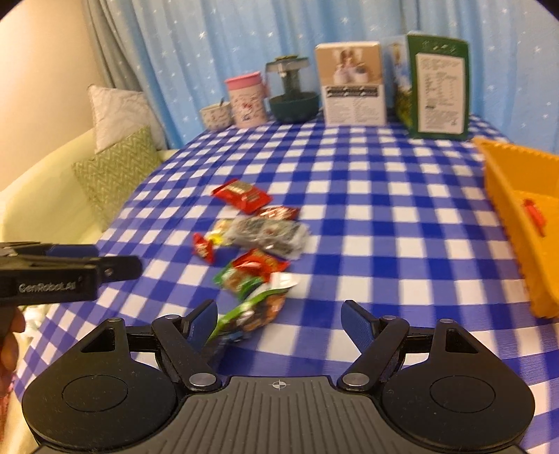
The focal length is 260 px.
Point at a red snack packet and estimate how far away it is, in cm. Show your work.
Pixel: (236, 192)
Edges: (235, 207), (248, 183)
Size in the image = √((248 - 235)² + (207 - 183)²) = 27 px
Actual size ≈ 3.5 cm
Distance = focal length × actual size / size in the image = 260 × 3.5 / 27 = 33.7 cm
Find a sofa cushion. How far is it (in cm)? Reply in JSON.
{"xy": [107, 177], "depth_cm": 96.2}
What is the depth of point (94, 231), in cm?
106.6
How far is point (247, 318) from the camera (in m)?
0.193
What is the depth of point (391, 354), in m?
0.067
